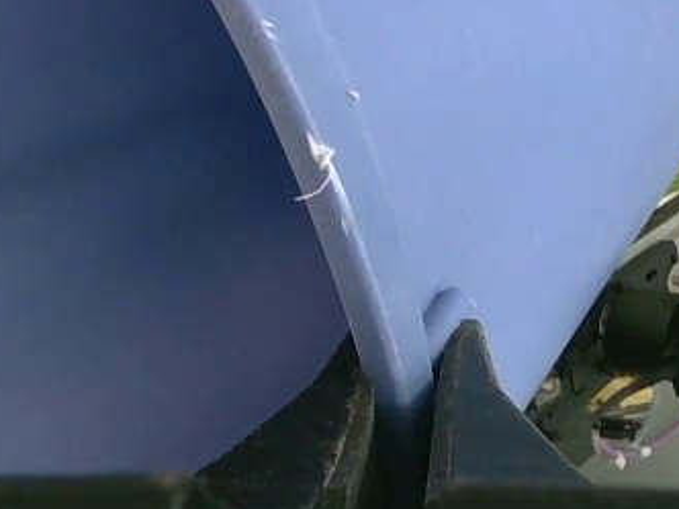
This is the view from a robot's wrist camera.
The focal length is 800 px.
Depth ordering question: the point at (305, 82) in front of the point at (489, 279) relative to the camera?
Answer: yes
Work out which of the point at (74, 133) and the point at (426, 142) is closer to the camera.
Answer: the point at (426, 142)
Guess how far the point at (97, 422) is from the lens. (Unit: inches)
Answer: approximately 8.4 inches
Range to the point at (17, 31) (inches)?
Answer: approximately 8.4 inches
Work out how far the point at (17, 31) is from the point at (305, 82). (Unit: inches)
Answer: approximately 5.6 inches
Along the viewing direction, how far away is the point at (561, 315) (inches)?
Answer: approximately 6.4 inches
